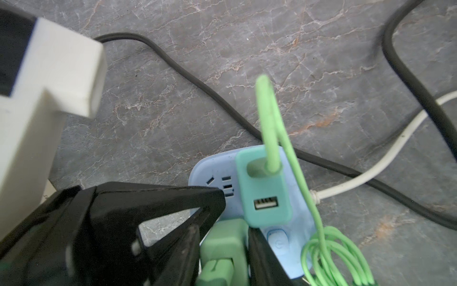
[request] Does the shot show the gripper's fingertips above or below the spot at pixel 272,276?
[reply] above
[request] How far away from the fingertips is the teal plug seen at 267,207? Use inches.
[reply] 1.2 in
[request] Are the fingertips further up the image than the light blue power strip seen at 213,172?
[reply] no
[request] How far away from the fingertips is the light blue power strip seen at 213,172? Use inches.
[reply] 2.1 in
